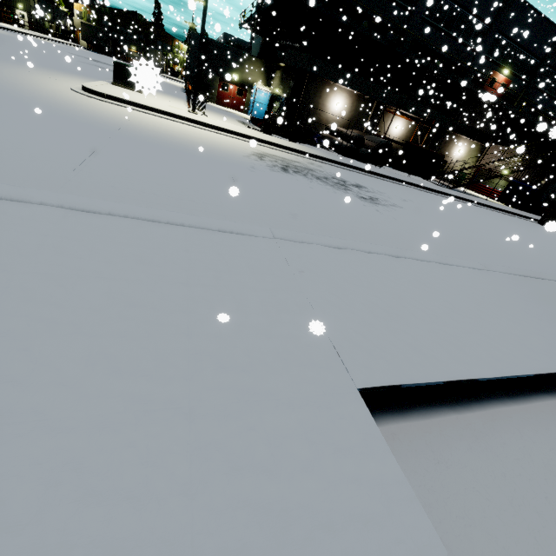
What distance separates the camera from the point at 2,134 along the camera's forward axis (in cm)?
513

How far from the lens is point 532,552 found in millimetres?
1976

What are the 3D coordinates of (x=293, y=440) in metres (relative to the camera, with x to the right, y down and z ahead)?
(0.09, 0.98, 1.67)

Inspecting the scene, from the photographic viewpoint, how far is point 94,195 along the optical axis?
4133 mm

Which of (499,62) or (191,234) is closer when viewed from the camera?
(191,234)

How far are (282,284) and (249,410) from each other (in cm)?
157

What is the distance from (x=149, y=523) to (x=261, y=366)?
1044 mm

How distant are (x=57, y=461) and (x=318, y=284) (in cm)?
266

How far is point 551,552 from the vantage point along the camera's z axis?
6.62 ft

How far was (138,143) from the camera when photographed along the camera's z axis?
742 cm

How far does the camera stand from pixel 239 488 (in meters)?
1.39

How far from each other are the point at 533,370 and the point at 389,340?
182cm

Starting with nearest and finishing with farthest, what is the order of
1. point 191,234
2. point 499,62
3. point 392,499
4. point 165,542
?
point 165,542
point 392,499
point 191,234
point 499,62

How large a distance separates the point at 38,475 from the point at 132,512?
442mm

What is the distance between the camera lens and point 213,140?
1120 cm

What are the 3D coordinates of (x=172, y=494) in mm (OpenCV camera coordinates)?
(-490, 1007, 1291)

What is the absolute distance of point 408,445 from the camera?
2.42m

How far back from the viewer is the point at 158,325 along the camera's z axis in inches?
82.7

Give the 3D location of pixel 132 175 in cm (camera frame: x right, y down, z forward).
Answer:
(-277, -194, 529)

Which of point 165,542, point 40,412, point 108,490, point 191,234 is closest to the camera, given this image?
point 165,542

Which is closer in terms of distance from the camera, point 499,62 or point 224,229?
point 224,229

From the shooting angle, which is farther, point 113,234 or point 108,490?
point 113,234

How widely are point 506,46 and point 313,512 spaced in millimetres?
39460
